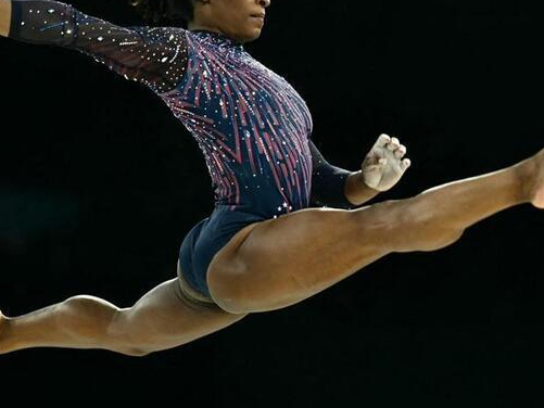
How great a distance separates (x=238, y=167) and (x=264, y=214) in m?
0.13

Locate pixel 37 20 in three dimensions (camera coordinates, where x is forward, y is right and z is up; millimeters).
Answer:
(5969, -524, 412)

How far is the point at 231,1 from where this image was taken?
6.69 m

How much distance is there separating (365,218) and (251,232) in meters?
0.55

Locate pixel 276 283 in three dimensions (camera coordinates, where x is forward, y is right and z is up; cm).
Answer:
(589, 1, -18)

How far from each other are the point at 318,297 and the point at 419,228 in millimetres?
5128

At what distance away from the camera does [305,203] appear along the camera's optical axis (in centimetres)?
658

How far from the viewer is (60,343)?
712cm

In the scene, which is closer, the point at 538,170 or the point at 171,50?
the point at 538,170

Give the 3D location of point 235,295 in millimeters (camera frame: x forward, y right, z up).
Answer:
(6051, -84, -209)

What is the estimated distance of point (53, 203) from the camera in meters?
11.1

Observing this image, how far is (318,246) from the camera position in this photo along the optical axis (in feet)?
18.8

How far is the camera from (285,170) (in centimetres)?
640

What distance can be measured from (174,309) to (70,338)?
45 centimetres

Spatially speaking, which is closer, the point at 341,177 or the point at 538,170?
the point at 538,170

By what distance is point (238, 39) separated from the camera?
22.2 feet

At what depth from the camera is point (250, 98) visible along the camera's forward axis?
6.41m

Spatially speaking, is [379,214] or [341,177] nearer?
[379,214]

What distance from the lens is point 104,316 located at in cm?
693

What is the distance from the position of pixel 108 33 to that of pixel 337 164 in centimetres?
448

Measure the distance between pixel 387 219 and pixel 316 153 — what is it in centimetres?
151
